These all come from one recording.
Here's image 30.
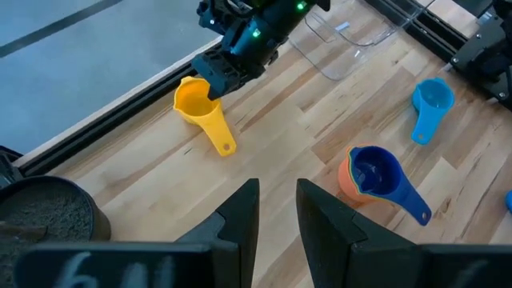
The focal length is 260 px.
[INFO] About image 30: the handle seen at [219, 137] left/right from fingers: left by 2.7 inches
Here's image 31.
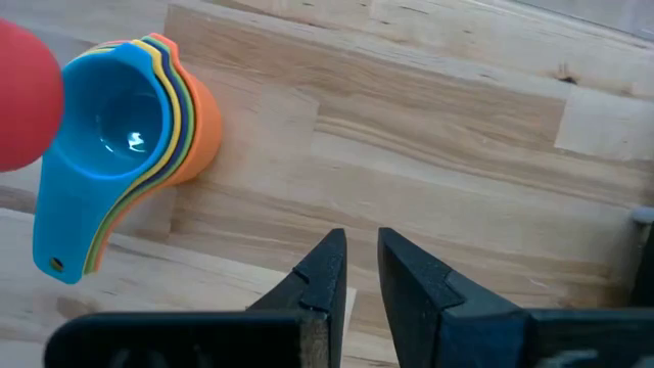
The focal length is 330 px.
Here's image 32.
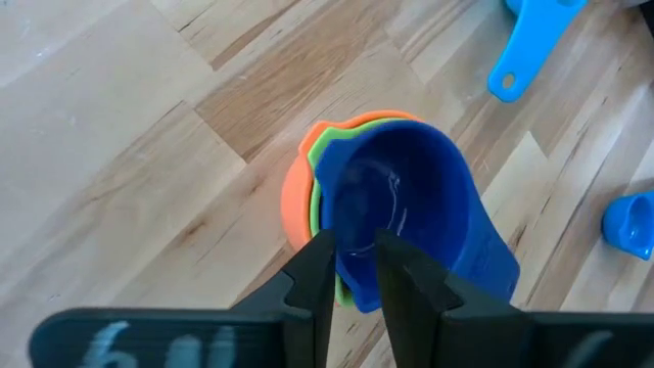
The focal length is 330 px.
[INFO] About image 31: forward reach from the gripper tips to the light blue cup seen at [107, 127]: 4.1 inches
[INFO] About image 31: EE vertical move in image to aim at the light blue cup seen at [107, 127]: up
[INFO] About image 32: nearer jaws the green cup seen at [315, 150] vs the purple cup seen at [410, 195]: the green cup
